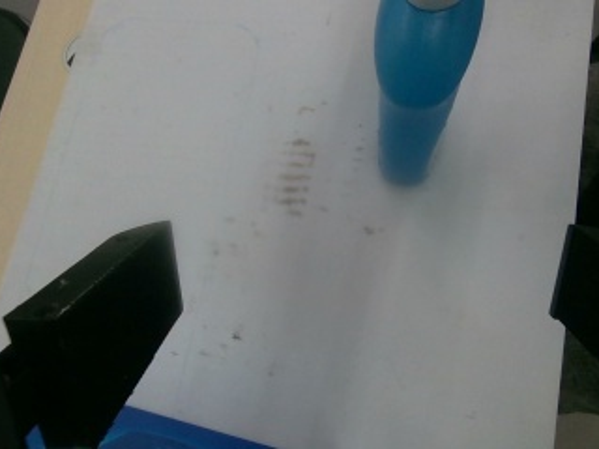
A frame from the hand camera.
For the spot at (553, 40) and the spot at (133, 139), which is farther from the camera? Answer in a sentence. Of the spot at (553, 40) and the spot at (133, 139), the one with the larger depth is the spot at (133, 139).
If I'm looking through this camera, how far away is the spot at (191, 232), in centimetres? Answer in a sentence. From where the picture was taken, the spot at (191, 232) is about 38.0 centimetres away.
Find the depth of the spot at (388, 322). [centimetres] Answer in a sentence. The z-distance from the camera to the spot at (388, 322) is 32.8 centimetres.
